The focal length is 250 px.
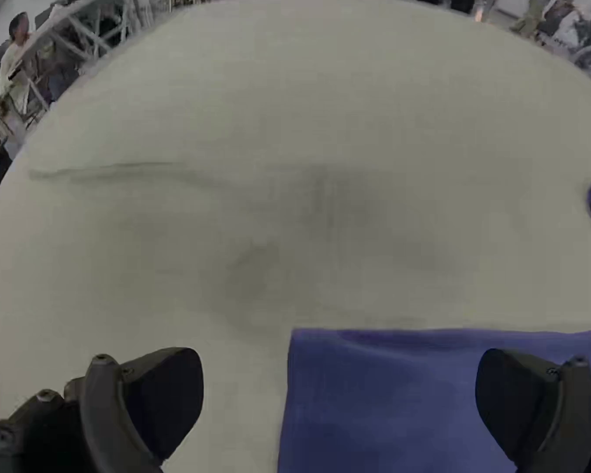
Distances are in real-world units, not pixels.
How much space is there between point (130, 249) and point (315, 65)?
315 mm

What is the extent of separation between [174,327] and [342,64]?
36.5 centimetres

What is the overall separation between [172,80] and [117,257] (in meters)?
0.297

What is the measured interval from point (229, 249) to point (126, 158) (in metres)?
0.191

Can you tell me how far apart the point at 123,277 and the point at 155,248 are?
0.039 metres

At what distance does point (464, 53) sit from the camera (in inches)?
12.59

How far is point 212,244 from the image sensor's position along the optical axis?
184 mm

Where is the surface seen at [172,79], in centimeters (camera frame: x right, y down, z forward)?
(-20.9, -24.7, 32.4)

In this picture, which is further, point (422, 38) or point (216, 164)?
point (422, 38)

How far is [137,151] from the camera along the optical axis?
0.247 meters

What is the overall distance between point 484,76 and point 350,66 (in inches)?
9.58

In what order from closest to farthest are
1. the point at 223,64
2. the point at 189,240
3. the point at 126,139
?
the point at 189,240
the point at 126,139
the point at 223,64

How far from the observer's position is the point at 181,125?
0.840ft

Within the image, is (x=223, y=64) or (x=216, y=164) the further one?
(x=223, y=64)

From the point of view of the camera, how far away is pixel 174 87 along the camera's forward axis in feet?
1.010

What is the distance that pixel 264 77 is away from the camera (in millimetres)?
286

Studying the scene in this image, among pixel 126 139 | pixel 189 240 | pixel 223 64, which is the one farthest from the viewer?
pixel 223 64

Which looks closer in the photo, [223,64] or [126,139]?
[126,139]

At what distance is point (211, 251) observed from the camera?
7.17 inches

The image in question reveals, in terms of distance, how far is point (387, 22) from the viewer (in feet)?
1.287

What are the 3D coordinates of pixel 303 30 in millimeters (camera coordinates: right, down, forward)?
(-2, -393, 371)

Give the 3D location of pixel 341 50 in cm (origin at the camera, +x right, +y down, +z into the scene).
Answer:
(6.1, -29.1, 31.4)

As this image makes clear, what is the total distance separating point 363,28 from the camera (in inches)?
14.50
